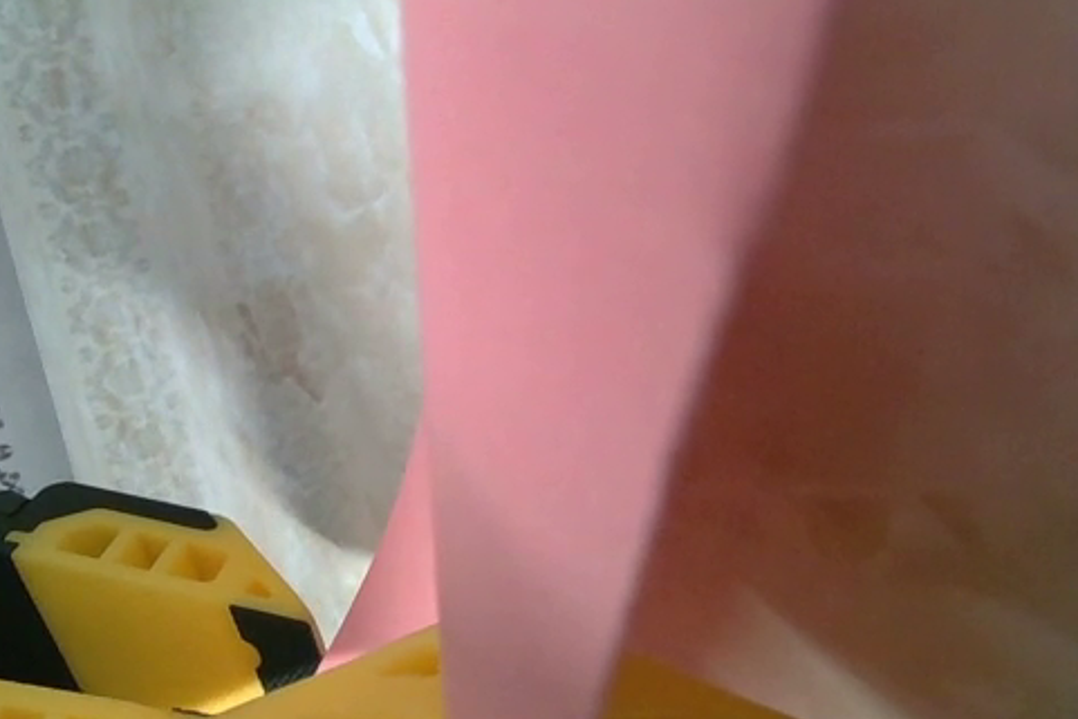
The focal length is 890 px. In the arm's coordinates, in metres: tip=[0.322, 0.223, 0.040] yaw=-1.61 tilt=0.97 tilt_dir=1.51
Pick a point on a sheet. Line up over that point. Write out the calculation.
Sheet: at (608, 231)
Where the gripper would land: (691, 562)
Error right in the picture ≈ -0.014 m
Error up in the picture ≈ 0.039 m
Picture right, in the arm's axes = (cos(yaw), sin(yaw)) = (cos(-1.61), sin(-1.61)) = (-0.039, -0.999)
Picture up, in the arm's axes = (-sin(yaw), cos(yaw)) = (0.999, -0.039)
Move = error right × picture right + error up × picture up = -0.014 × (-0.039, -0.999) + 0.039 × (0.999, -0.039) = (0.040, 0.012) m
Goal = tip + move = (0.322, 0.223) + (0.040, 0.012) = (0.362, 0.235) m
Distance to move = √(0.040² + 0.012²) = 0.042 m
Lined up to begin with (within 0.02 m)? 0.042 ≥ 0.02, so no
